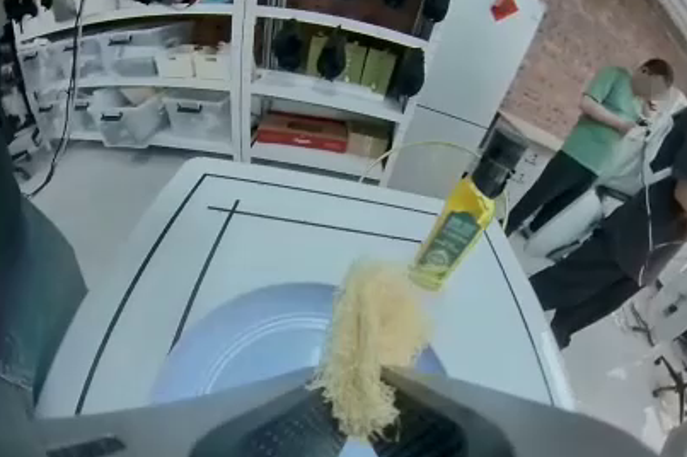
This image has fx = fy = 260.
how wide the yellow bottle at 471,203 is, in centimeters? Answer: 5 cm
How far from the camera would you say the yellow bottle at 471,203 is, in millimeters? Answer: 235 mm
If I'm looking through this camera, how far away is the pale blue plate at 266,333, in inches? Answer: 9 in
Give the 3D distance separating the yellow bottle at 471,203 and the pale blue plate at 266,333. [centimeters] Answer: 23 cm
